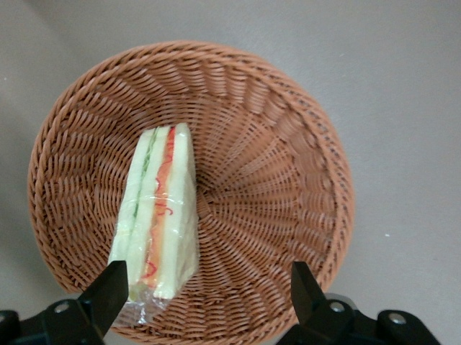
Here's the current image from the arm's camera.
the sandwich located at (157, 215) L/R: left
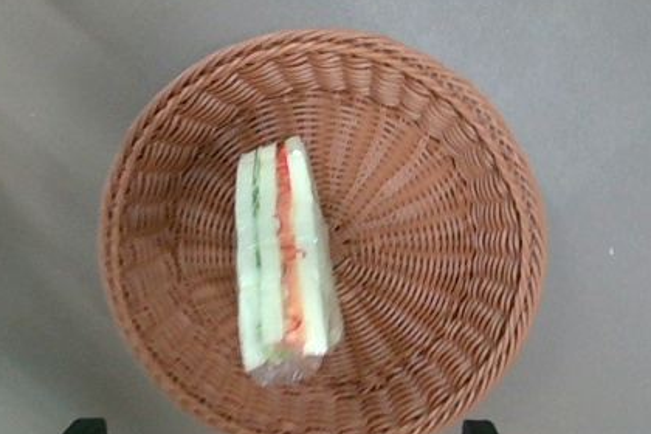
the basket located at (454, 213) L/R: right
